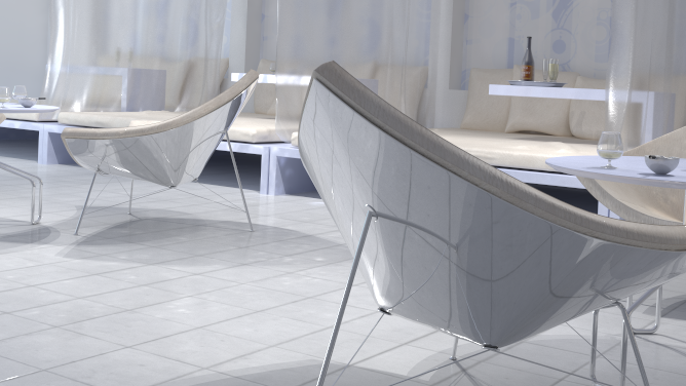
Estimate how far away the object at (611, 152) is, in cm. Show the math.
Endpoints: (610, 130), (610, 168)
True size ≈ 9.7 cm
Size in the image = 168 − 130 = 38 px
Focal length ≈ 910 px
Depth = focal length × true size / size in the image = 910 × 9.7 / 38 = 232.3 cm
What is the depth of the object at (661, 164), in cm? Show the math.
Endpoints: (644, 160), (678, 163)
True size ≈ 8.2 cm
Size in the image = √((678 − 644)² + (163 − 160)²) = 34 px
Depth = focal length × true size / size in the image = 910 × 8.2 / 34 = 219.5 cm
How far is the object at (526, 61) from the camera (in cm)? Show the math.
Endpoints: (528, 36), (527, 81)
True size ≈ 28.9 cm
Size in the image = √((528 − 527)² + (81 − 36)²) = 45 px
Depth = focal length × true size / size in the image = 910 × 28.9 / 45 = 584.4 cm
